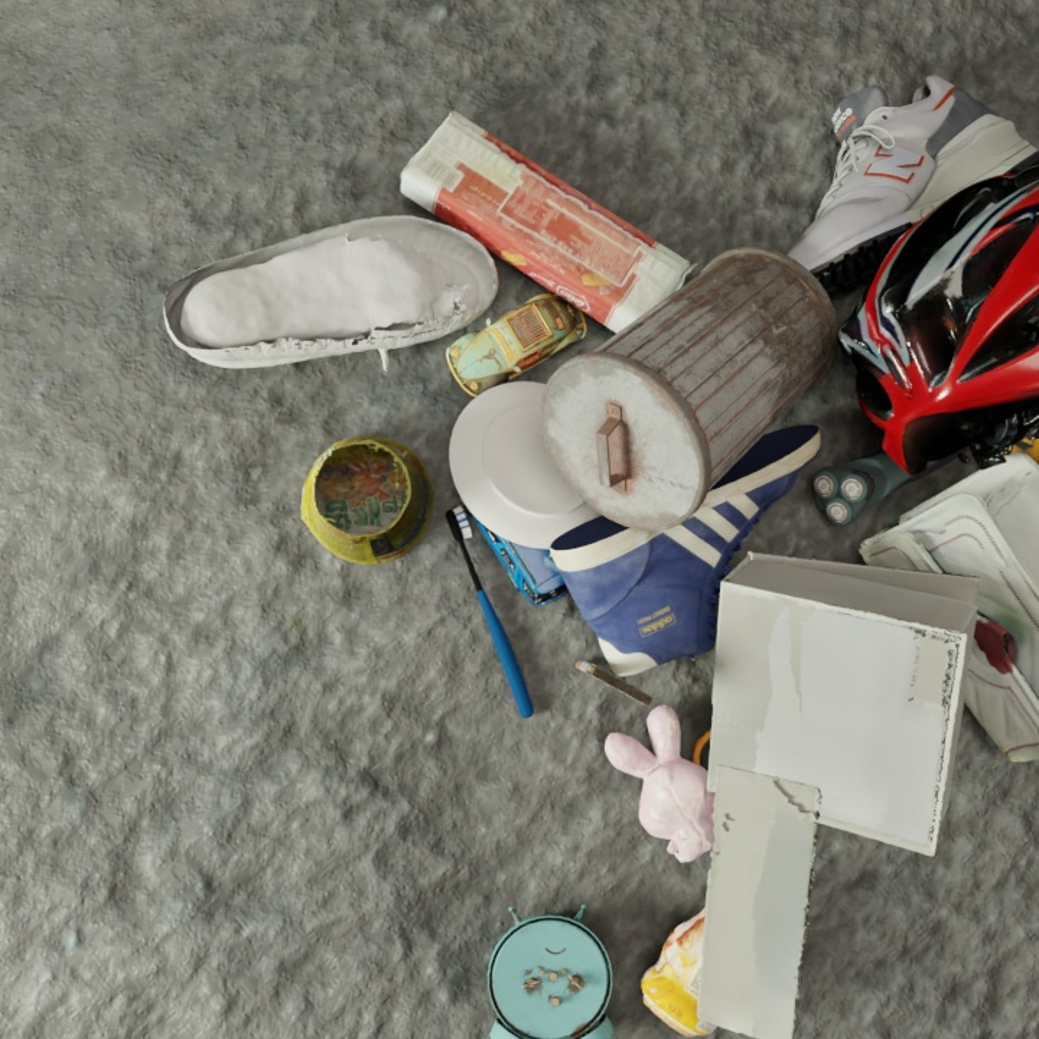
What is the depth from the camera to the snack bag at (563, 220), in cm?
101.2
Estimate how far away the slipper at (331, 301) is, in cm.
98.7
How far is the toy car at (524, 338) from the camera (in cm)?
100.4
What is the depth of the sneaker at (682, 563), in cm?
97.7
